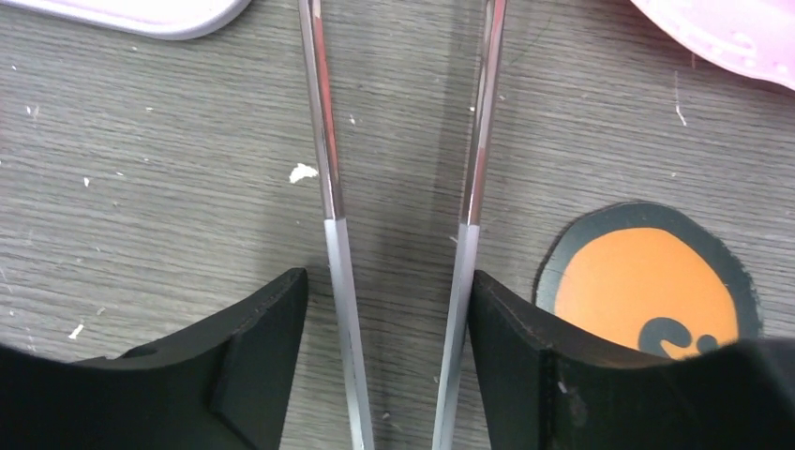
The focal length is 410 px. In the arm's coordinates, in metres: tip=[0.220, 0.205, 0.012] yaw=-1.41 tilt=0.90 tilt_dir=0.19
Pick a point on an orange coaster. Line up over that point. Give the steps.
Orange coaster: pixel (644, 280)
Going straight down, the gripper lands at: (384, 278)
Gap right in the picture ~ 0.096 m
Gap up in the picture ~ 0.000 m
Picture right, in the arm's axes = (cos(yaw), sin(yaw)) = (cos(-1.41), sin(-1.41)) = (0.160, -0.987)
Picture up, in the arm's axes = (-sin(yaw), cos(yaw)) = (0.987, 0.160)
Move = gap right * picture right + gap up * picture up = 0.096 * (0.160, -0.987) + 0.000 * (0.987, 0.160) = (0.015, -0.095) m
New position = tip + move = (0.220, 0.205) + (0.015, -0.095) = (0.235, 0.110) m
Distance to move = sqrt(0.015**2 + (-0.095)**2) = 0.096 m
Lined up already (within 0.02 m)? 0.096 >= 0.02, so no
